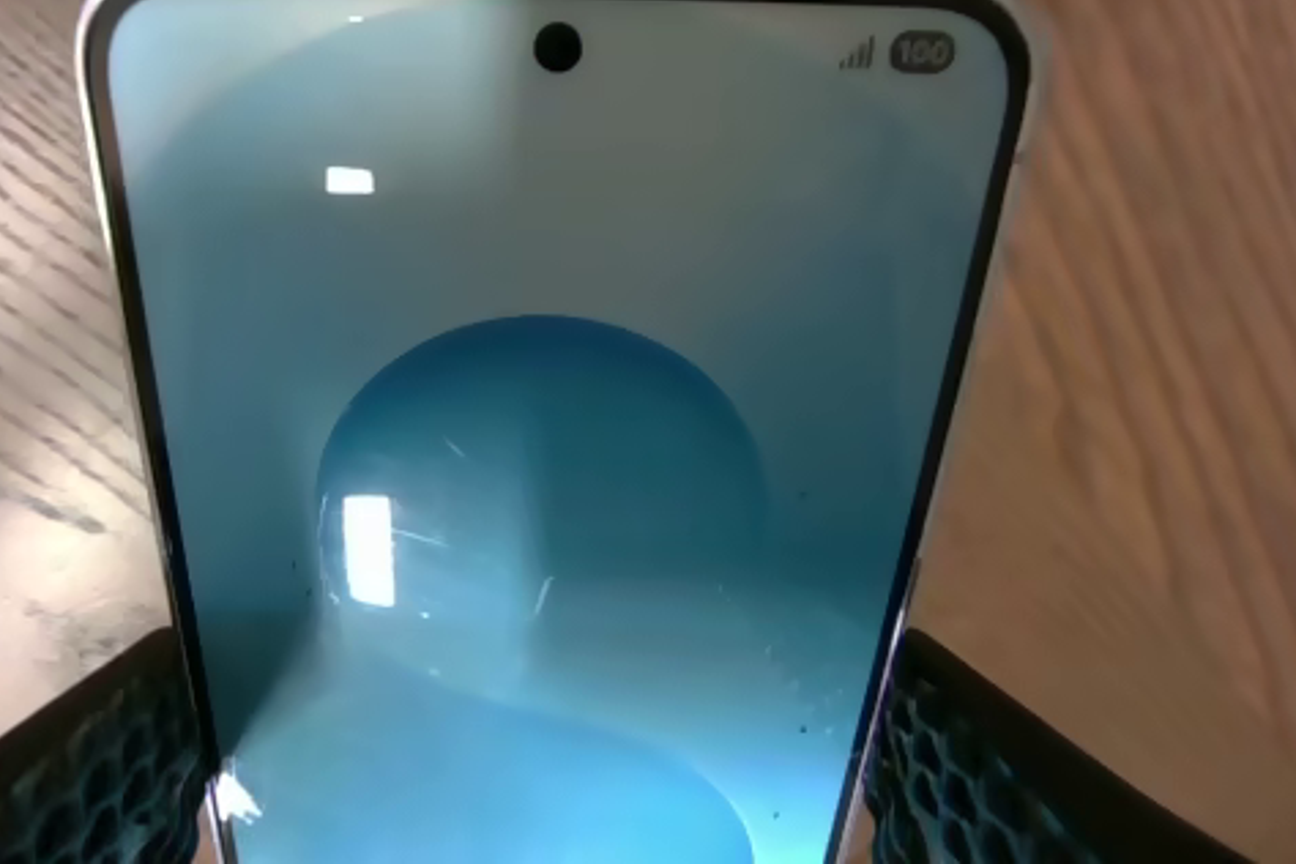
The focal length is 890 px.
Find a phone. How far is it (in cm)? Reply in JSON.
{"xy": [556, 211], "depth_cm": 7.0}
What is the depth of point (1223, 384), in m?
0.263
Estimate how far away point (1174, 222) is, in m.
0.235
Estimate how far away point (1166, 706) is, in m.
0.329
